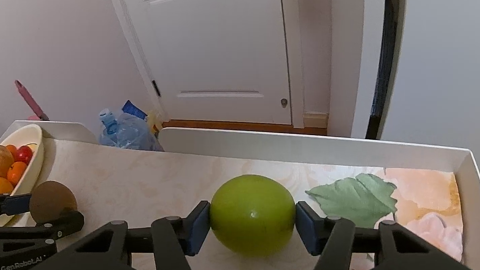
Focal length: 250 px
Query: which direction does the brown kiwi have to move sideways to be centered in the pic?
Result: Right.
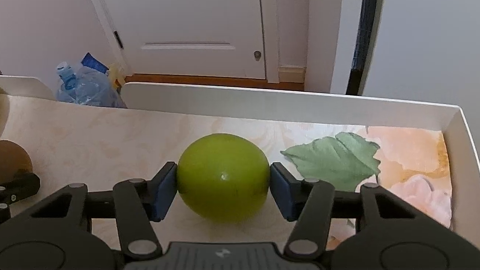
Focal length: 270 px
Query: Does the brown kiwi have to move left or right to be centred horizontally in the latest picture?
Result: Right.
